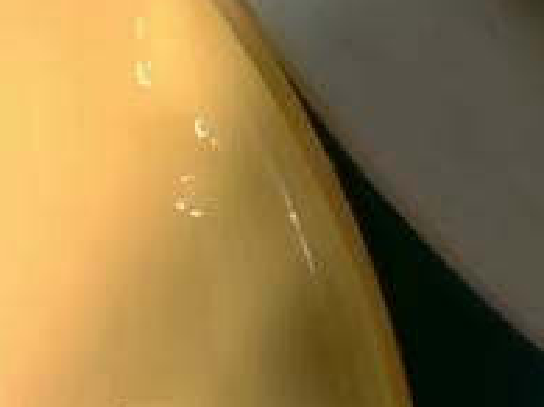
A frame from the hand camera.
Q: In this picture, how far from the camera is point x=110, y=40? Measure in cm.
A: Approximately 9.7 centimeters
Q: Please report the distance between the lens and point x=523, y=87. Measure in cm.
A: Approximately 8.3 centimeters
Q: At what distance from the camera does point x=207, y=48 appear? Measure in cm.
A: Approximately 9.2 centimeters
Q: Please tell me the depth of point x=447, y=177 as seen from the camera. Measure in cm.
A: Approximately 8.4 centimeters
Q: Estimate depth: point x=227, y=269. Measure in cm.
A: Approximately 9.7 centimeters
